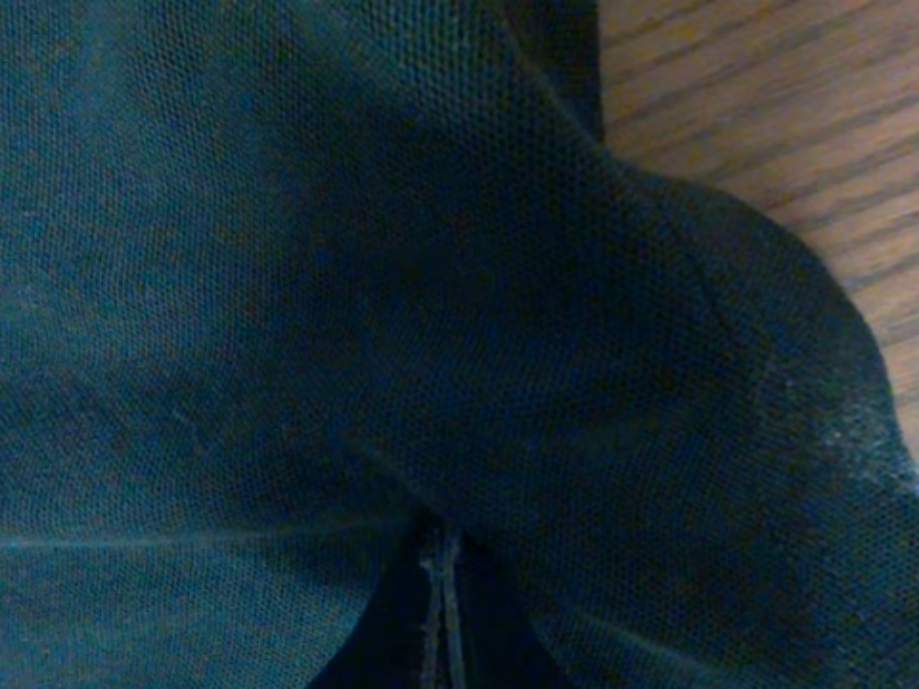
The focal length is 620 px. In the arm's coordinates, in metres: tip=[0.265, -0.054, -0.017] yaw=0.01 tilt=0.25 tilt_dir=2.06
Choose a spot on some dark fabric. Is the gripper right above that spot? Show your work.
Dark fabric: pixel (278, 297)
Where the gripper would land: (442, 569)
Offset right in the picture ~ -0.024 m
Offset up in the picture ~ 0.041 m
Picture right, in the arm's axes = (cos(yaw), sin(yaw)) = (cos(0.01), sin(0.01)) = (1.000, 0.010)
Picture up, in the arm's axes = (-sin(yaw), cos(yaw)) = (-0.010, 1.000)
Move = offset right * picture right + offset up * picture up = -0.024 * (1.000, 0.010) + 0.041 * (-0.010, 1.000) = (-0.024, 0.041) m
Goal = tip + move = (0.265, -0.054) + (-0.024, 0.041) = (0.241, -0.013) m
Distance to move = sqrt((-0.024)**2 + 0.041**2) = 0.048 m
Lined up (within 0.02 m)? 0.048 >= 0.02, so no
